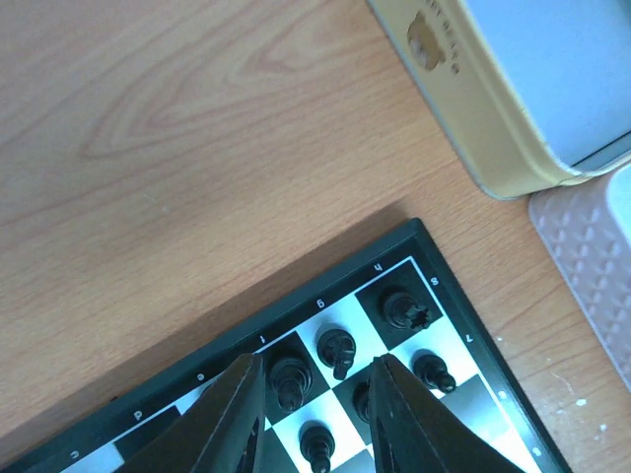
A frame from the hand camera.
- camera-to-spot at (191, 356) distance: 17 cm
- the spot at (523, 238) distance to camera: 20 cm
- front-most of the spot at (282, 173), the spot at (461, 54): The spot at (461, 54)
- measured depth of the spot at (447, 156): 20 cm
